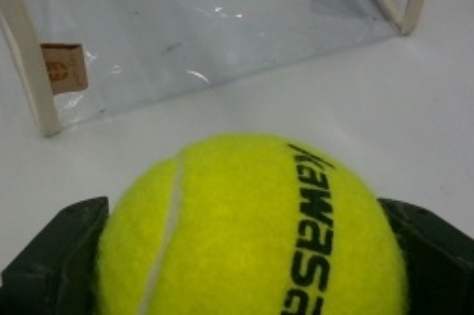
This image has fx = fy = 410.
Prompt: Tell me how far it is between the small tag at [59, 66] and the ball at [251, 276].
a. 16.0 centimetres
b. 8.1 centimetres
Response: a. 16.0 centimetres

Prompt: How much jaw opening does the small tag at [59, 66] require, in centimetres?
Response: 1.8 centimetres.

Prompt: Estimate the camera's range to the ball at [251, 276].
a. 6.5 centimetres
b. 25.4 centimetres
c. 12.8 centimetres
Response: a. 6.5 centimetres

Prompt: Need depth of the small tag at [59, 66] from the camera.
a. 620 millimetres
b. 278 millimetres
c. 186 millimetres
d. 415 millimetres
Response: c. 186 millimetres

